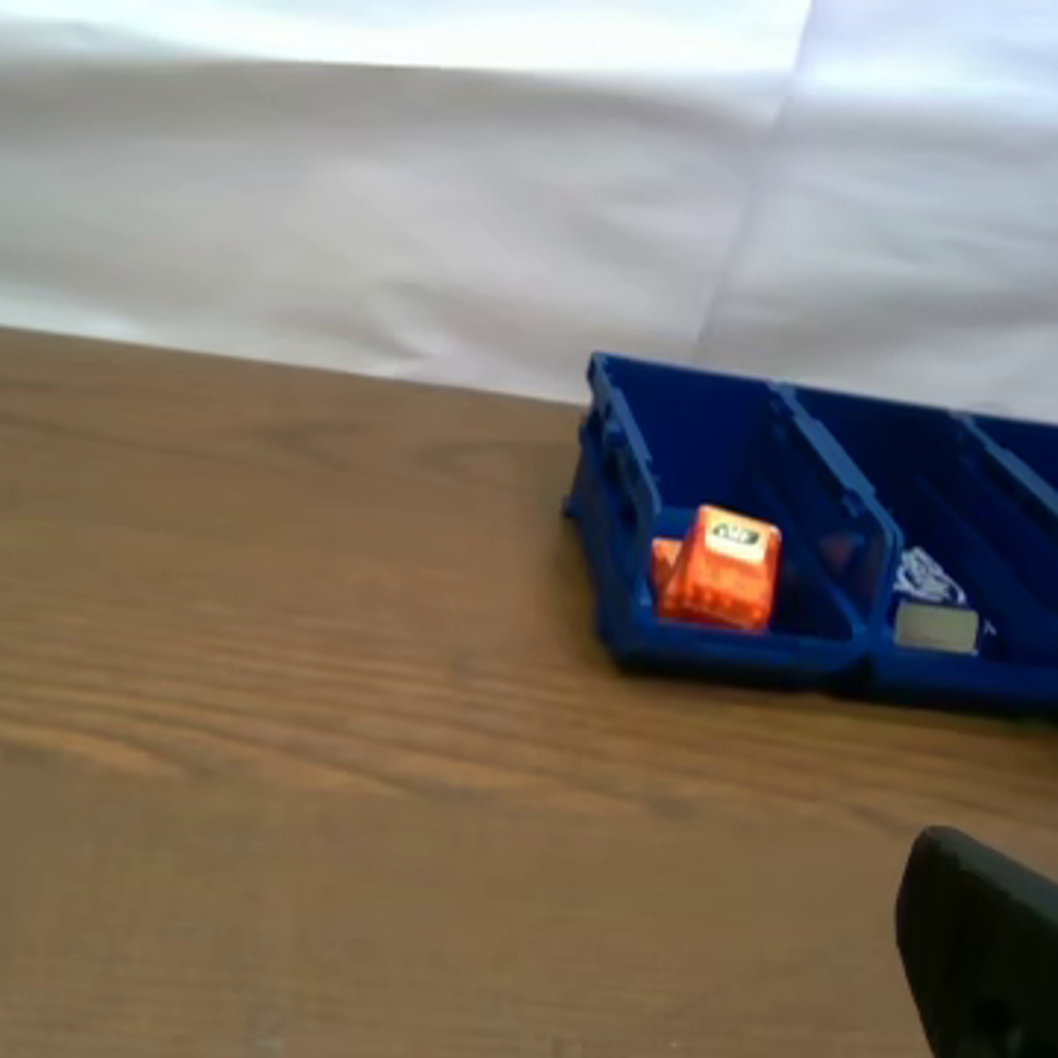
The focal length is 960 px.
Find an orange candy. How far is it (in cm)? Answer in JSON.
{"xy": [724, 574], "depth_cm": 39.0}
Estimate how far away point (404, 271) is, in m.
0.574
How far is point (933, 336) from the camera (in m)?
0.605
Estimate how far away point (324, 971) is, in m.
0.265
